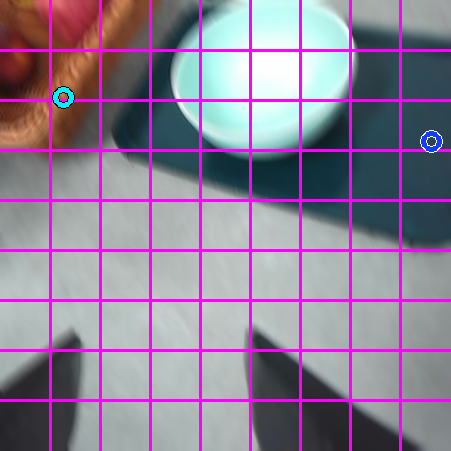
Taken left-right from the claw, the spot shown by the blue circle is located 18 cm to the right.
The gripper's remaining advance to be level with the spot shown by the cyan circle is 29 cm.
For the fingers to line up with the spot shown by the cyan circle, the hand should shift 7 cm to the left.
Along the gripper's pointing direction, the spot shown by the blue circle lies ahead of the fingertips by 24 cm.
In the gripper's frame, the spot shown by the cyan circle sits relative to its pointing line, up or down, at 2 cm up.
